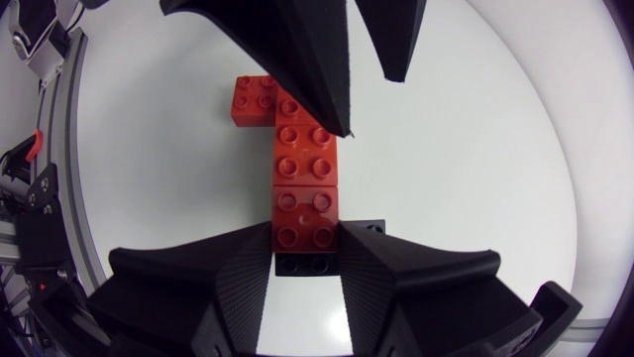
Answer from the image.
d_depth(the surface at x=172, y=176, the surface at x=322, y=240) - 6.7 cm
